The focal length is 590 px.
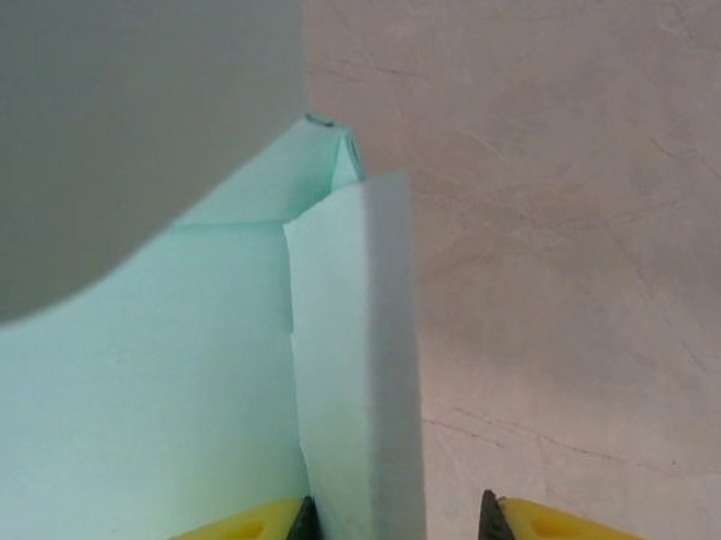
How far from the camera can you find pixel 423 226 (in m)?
0.222

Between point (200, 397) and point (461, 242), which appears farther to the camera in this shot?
point (461, 242)

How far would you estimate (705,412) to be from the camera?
0.588ft

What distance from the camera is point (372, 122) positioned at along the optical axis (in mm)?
238

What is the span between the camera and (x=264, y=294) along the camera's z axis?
0.124 meters

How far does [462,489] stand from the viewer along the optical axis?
19.8 centimetres

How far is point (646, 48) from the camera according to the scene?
20.9 cm

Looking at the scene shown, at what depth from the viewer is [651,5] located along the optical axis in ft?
0.693

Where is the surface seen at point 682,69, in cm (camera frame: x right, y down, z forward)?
(11.2, -7.0, 20.3)

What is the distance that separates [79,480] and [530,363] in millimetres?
141

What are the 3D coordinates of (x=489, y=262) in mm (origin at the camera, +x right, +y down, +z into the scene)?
(47, -3, 211)

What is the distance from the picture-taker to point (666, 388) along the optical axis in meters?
0.184

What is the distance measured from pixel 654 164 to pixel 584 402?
0.085 metres

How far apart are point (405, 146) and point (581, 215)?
0.071 meters

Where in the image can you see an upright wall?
(358,438)

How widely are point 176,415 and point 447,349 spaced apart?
112 mm

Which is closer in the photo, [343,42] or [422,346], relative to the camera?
[422,346]

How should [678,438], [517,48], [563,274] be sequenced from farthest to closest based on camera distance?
[517,48] → [563,274] → [678,438]
